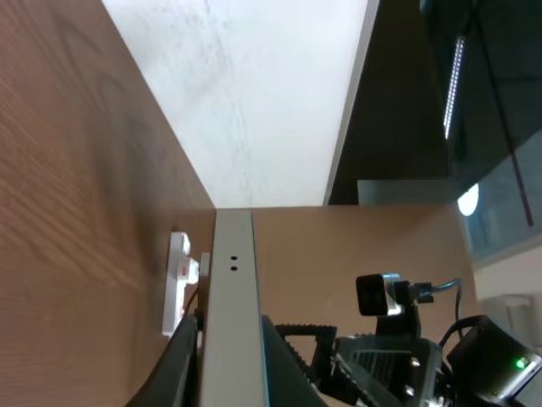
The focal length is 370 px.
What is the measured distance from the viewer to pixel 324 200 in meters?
1.17

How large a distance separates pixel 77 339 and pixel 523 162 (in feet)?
11.09

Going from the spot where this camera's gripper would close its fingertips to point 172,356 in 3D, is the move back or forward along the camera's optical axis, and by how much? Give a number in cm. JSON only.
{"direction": "back", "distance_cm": 2.6}

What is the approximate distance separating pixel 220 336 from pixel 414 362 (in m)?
0.27

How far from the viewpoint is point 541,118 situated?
0.85 metres

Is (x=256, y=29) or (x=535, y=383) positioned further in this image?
(x=256, y=29)

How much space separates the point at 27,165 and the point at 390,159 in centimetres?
85.9

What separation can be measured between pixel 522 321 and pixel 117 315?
305.5 cm

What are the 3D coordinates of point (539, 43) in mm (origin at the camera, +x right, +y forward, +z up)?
(454, 664, 272)

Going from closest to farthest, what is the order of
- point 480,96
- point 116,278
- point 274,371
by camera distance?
1. point 274,371
2. point 116,278
3. point 480,96

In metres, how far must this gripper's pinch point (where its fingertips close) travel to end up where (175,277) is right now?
0.66

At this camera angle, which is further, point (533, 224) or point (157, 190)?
point (533, 224)

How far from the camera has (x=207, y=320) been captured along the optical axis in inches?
2.85

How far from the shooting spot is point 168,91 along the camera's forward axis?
25.87 inches

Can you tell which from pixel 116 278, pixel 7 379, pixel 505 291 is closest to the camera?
pixel 7 379

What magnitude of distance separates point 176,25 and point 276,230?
0.74 m

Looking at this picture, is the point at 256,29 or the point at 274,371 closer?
the point at 274,371

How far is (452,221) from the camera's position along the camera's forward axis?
3.720ft

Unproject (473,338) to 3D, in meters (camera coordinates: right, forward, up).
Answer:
(0.189, 0.359, -0.127)

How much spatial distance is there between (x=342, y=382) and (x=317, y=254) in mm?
767

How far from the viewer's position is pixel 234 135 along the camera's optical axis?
31.69 inches

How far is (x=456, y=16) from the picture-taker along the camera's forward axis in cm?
59.0

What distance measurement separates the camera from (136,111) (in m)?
0.59

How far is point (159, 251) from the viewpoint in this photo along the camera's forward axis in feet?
2.28

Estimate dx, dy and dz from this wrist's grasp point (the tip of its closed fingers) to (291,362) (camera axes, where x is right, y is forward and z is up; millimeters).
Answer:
(13, -26, 4)

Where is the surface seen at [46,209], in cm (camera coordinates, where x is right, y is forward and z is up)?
(-23.0, 35.6, -0.6)

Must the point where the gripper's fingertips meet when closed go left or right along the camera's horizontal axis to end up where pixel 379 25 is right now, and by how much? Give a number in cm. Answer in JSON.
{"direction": "right", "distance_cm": 17.7}
